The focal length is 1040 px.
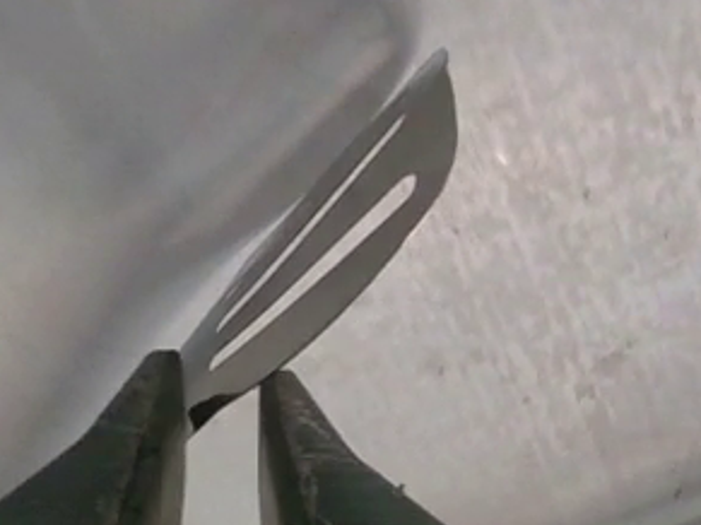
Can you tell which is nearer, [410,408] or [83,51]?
[83,51]

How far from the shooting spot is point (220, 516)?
8.16 inches

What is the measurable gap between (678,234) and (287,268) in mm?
64

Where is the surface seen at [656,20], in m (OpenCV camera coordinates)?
(0.044, -0.035, 0.157)

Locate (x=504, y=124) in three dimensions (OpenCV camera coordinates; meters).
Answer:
(0.023, -0.021, 0.164)

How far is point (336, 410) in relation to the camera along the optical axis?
19.4 cm

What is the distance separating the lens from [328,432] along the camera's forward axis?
0.116 meters

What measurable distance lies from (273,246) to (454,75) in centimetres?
4.1

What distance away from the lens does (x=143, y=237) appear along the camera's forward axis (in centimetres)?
17.2

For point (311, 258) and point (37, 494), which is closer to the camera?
point (37, 494)

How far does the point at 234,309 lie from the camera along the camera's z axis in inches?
7.03

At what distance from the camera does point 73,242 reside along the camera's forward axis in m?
0.171

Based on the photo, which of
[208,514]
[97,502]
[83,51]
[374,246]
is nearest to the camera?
[97,502]

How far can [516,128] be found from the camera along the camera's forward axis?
0.165 m

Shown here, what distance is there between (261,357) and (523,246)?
49 millimetres

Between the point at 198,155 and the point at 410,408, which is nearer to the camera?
the point at 198,155

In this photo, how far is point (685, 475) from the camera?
20.7cm

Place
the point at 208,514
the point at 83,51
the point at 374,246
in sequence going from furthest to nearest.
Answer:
1. the point at 208,514
2. the point at 374,246
3. the point at 83,51

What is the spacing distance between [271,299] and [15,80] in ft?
0.184

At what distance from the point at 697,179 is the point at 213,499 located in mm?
107

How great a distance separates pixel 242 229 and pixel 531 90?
0.167 ft

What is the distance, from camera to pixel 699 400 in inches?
7.73

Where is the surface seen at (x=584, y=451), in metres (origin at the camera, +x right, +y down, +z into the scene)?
(0.043, 0.036, 0.202)
